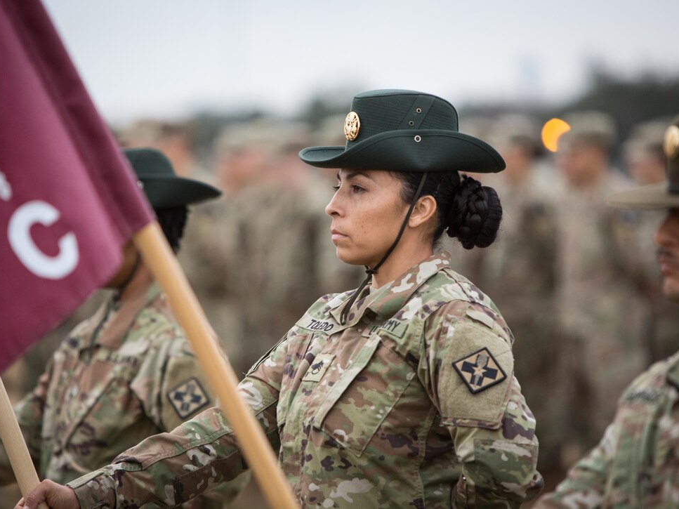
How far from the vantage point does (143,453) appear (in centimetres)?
597

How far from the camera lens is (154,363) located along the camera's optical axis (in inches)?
314

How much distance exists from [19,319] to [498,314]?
225 cm

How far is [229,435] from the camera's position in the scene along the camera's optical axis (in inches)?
244

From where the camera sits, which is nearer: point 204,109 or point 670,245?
point 670,245

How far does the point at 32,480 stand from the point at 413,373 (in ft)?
4.25

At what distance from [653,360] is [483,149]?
12818mm

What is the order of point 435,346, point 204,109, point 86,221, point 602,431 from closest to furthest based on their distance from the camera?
point 86,221 < point 435,346 < point 602,431 < point 204,109

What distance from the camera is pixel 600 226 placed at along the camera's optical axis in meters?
18.1

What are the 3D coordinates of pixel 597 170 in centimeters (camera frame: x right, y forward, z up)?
(289, 1900, 93)

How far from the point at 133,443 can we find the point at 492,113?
23929 millimetres

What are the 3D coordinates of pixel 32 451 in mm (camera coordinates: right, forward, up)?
(-1625, 8980, -1045)

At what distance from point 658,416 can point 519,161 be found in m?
14.0

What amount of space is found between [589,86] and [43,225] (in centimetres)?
2694

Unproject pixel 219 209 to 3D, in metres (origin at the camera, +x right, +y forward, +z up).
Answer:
(-1.64, 23.19, 0.61)

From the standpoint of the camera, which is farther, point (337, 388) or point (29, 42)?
point (337, 388)

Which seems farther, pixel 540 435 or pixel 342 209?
pixel 540 435

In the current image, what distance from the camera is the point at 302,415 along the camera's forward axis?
591cm

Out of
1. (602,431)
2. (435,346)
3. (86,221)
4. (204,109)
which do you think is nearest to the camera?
(86,221)

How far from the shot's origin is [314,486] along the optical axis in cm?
574

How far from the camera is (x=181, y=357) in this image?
7886 millimetres

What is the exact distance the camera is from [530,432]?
534 cm

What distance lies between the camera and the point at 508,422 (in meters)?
5.35
